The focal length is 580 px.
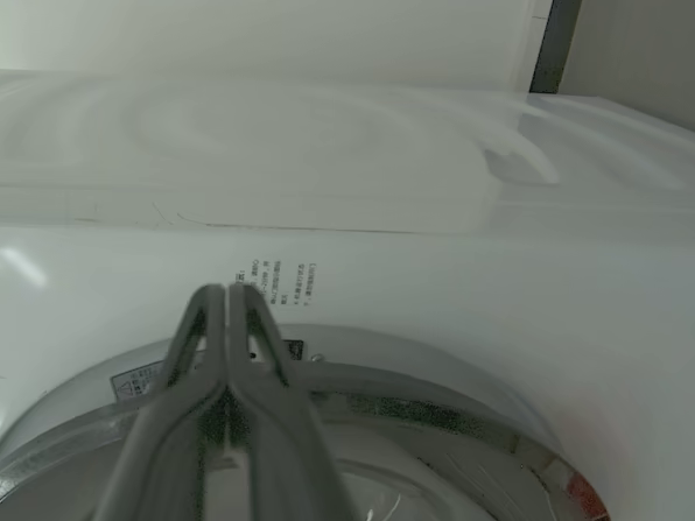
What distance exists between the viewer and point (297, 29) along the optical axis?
2.787ft

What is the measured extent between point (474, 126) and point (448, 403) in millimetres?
391

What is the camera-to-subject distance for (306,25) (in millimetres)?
850

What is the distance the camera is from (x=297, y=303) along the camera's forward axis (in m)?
0.348

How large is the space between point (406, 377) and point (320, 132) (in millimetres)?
290

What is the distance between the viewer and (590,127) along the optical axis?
70.7 centimetres

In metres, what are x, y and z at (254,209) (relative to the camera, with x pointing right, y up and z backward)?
(-0.057, 0.032, -0.347)

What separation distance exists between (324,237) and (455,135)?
30.4 cm

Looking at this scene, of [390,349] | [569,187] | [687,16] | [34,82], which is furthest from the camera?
[687,16]

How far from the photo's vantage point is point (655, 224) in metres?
0.412

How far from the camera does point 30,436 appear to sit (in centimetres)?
31.7

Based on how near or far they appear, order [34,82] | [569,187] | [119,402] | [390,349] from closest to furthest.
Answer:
[119,402] < [390,349] < [569,187] < [34,82]

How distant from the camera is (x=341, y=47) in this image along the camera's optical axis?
875 mm

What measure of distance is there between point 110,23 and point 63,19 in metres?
0.068

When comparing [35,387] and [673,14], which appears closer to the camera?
[35,387]

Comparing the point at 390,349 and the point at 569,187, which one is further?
the point at 569,187

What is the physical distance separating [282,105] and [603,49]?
48.0 centimetres

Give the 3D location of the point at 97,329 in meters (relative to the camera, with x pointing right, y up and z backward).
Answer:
(-0.152, -0.042, -0.330)

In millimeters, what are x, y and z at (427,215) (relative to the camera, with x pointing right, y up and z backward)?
(46, 28, -376)

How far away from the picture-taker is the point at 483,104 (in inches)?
30.92

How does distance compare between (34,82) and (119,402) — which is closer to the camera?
(119,402)

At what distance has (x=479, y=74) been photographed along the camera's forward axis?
0.932 metres

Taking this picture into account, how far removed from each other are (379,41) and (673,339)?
61.4cm
